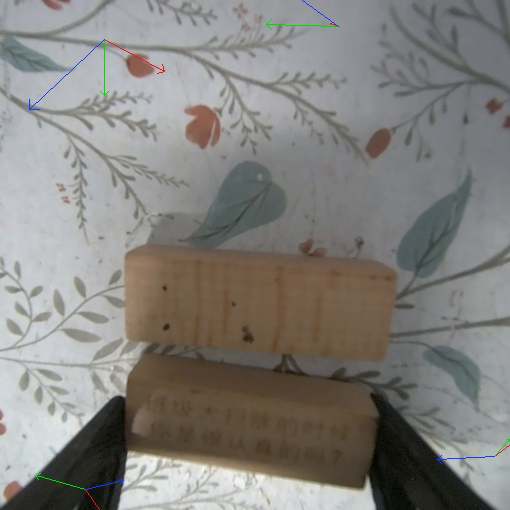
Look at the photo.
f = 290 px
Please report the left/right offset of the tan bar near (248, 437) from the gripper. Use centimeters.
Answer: 0.1cm right
